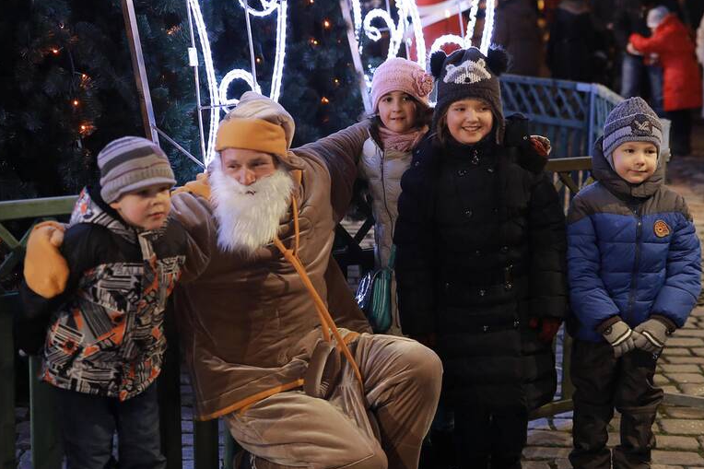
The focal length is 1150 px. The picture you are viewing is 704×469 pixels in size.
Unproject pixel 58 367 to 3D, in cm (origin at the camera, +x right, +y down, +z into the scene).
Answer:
(-100, 45, 397)

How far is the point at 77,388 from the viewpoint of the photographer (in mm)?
3983

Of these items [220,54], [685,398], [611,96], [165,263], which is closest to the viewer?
[165,263]

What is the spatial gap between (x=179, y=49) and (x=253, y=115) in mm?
2655

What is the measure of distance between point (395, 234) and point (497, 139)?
57cm

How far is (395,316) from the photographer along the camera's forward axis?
496cm

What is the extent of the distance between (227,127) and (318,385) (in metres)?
1.06

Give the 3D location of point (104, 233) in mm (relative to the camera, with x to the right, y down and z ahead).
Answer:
(-830, -3, 3898)

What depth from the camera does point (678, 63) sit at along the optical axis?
13.9 meters

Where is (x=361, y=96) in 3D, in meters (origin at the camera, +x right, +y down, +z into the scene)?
(0.07, -1.00, 8.39)

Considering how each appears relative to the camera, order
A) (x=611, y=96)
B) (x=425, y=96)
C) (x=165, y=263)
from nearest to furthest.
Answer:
(x=165, y=263) < (x=425, y=96) < (x=611, y=96)

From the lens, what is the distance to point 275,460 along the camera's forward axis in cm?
435

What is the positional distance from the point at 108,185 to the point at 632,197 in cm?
216

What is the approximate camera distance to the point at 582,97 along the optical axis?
11.8m

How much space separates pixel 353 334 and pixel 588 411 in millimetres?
1090

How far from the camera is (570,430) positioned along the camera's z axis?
19.1 ft

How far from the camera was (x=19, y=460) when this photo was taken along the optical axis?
17.7 ft

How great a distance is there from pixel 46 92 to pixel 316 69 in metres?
2.45

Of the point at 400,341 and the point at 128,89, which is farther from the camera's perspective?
the point at 128,89

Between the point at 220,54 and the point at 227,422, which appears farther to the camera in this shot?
the point at 220,54

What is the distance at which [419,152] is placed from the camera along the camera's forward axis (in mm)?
4750

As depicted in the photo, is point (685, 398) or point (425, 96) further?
point (685, 398)

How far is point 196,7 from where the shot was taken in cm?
640
